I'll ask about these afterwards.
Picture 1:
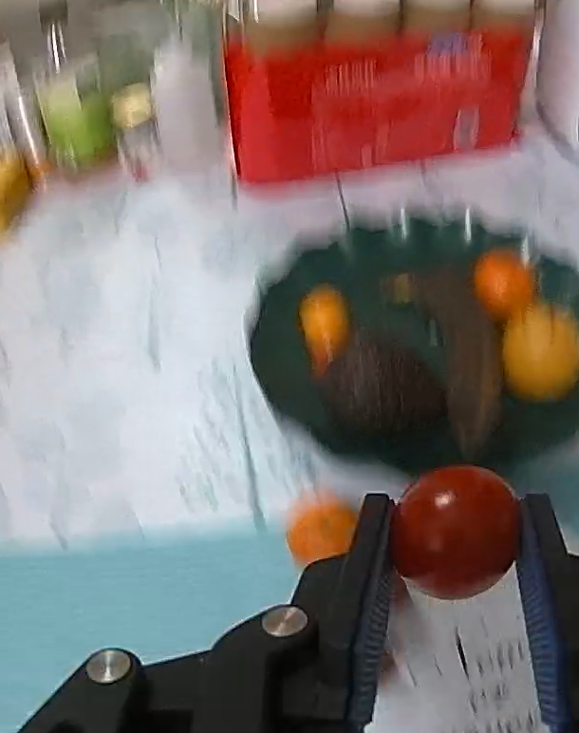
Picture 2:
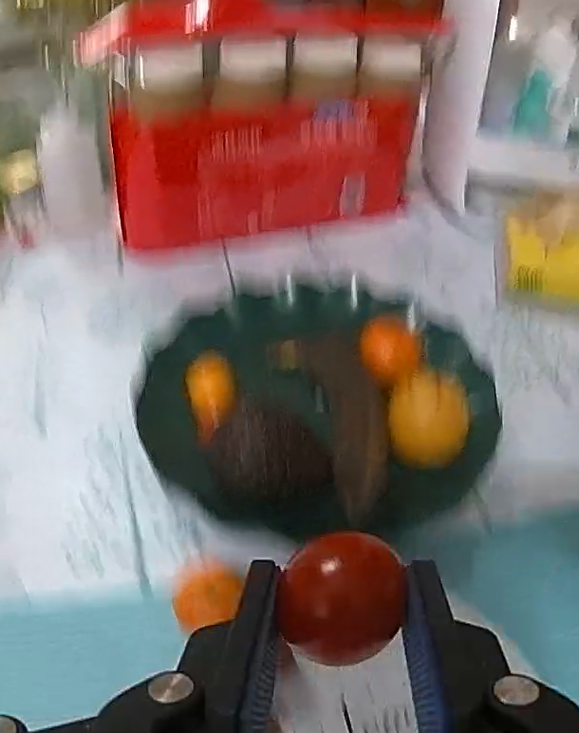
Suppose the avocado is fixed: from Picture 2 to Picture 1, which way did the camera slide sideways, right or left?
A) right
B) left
B)

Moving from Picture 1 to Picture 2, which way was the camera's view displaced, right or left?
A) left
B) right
B)

